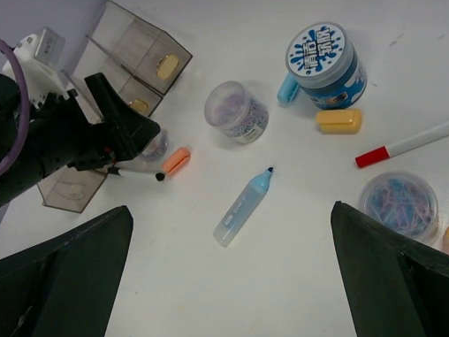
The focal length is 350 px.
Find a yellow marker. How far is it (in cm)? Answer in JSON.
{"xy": [346, 120], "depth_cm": 35.3}
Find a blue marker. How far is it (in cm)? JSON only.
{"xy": [255, 190], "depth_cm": 38.9}
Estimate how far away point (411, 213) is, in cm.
26.4
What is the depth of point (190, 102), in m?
0.511
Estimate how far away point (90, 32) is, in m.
0.734
